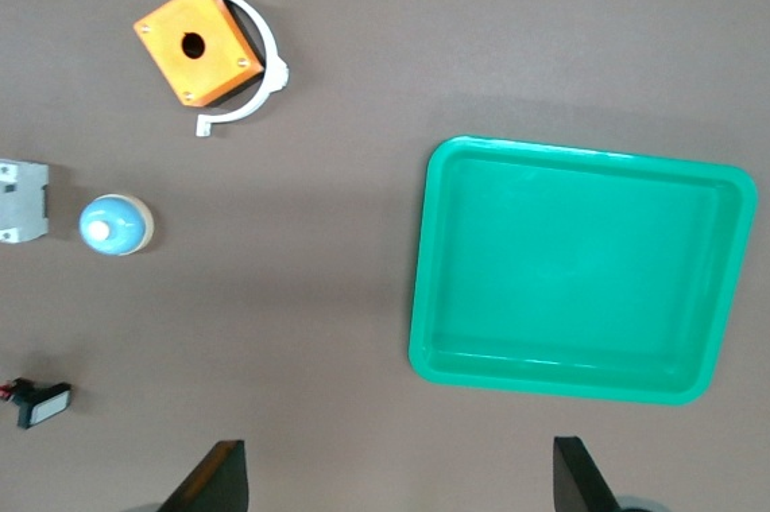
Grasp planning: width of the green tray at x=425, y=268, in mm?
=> Just about 330mm.
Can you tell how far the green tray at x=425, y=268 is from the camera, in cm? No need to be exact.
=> About 53cm from the camera.
